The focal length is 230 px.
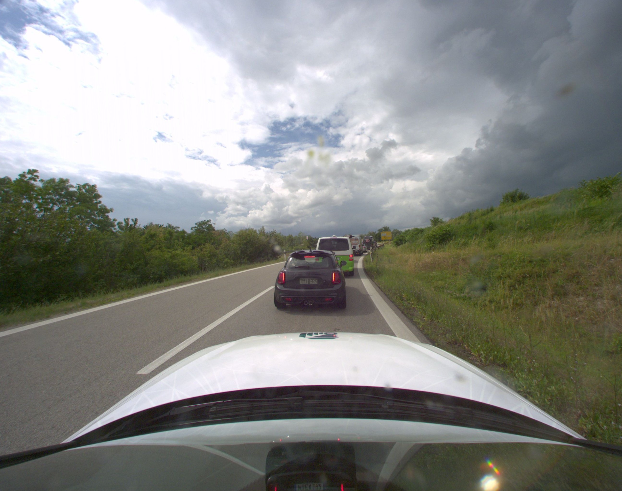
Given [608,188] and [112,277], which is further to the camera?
[608,188]

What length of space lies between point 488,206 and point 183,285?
115 feet

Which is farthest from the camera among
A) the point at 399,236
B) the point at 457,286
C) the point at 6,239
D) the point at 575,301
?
the point at 399,236

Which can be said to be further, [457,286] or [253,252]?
[253,252]

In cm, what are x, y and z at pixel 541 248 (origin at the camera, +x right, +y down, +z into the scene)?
(822, 16, 848)

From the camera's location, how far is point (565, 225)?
13.0m

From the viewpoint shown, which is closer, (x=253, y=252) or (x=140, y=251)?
(x=140, y=251)

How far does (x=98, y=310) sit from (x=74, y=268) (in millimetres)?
7263

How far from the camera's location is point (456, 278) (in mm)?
9419

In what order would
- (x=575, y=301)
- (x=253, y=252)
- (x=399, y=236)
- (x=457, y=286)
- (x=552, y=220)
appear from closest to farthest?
(x=575, y=301), (x=457, y=286), (x=552, y=220), (x=253, y=252), (x=399, y=236)

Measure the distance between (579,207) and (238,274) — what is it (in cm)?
1964

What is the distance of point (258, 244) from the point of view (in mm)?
29438

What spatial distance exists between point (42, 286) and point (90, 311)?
21.0ft

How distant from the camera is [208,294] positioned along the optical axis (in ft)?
25.3

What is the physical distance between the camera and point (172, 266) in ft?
54.0

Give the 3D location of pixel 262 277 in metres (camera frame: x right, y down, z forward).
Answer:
(-2.62, 1.61, 11.56)

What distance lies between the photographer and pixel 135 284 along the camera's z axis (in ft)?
44.3

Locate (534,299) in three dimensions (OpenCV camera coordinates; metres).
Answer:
(5.73, 1.43, 6.10)

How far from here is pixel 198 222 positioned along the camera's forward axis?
2984 inches

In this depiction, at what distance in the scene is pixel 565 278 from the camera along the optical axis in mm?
6142

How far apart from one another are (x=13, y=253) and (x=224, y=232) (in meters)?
71.1

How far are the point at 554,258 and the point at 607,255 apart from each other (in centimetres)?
105

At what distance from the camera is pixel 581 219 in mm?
12567
